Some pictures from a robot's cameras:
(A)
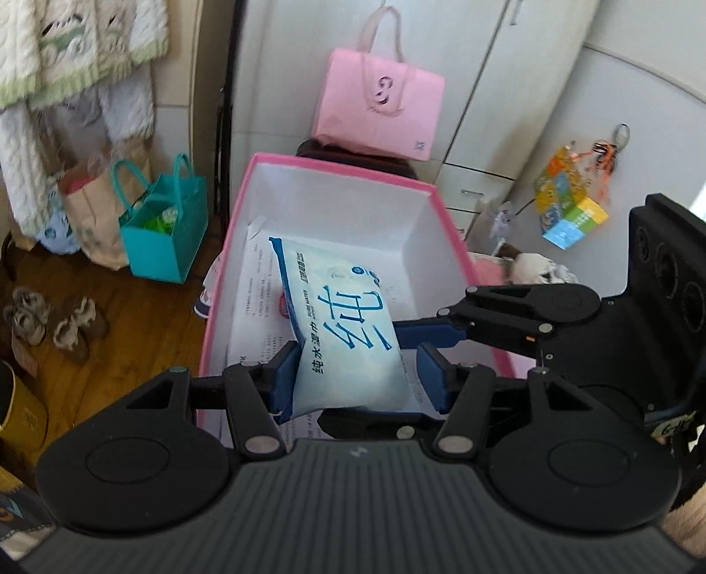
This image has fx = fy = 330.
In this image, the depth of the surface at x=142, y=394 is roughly 73 millimetres.
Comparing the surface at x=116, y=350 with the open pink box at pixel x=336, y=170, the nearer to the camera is the open pink box at pixel x=336, y=170.
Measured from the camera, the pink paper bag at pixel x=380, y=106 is 774 millimetres away.
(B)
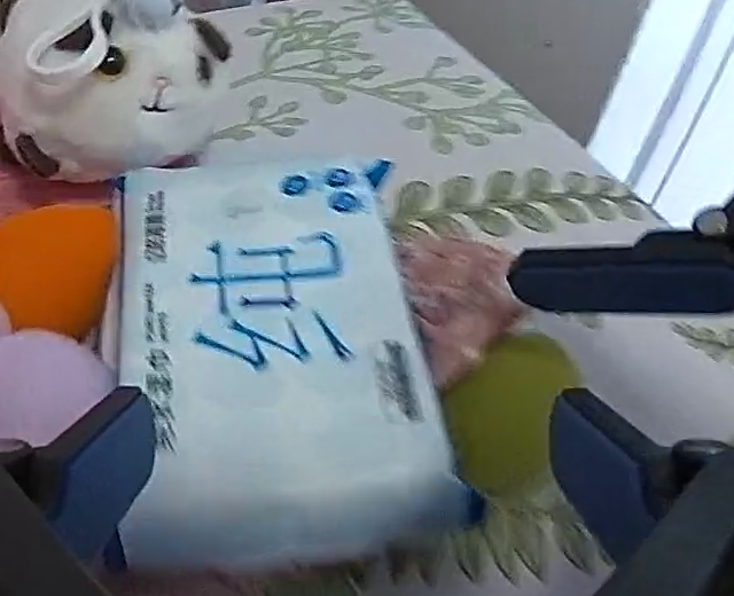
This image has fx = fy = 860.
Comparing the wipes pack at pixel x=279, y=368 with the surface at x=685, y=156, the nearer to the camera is the wipes pack at pixel x=279, y=368.
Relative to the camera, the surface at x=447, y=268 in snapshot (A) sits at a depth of 311 millimetres.
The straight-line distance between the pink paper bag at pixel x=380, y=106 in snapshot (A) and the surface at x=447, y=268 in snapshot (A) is 627 millimetres.
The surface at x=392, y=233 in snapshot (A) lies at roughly 399 millimetres from the camera.
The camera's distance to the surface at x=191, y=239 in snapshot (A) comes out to 880 millimetres.
